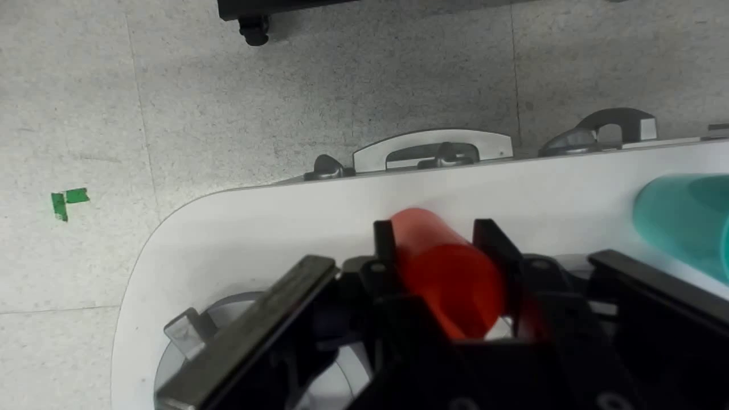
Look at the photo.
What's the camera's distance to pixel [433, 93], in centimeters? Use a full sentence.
Pixel [433, 93] has a depth from the camera of 65.8 centimeters.
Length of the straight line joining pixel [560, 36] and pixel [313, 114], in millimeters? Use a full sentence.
The 3D distance between pixel [560, 36] and pixel [313, 114] comes to 395 millimeters.
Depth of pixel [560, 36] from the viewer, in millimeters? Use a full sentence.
The depth of pixel [560, 36] is 622 millimeters.
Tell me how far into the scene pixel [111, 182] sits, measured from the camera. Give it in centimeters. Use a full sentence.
Pixel [111, 182] appears at a camera distance of 75.2 centimeters.
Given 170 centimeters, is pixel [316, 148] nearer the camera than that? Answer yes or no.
yes
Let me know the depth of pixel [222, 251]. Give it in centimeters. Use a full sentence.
The depth of pixel [222, 251] is 24.2 centimeters.
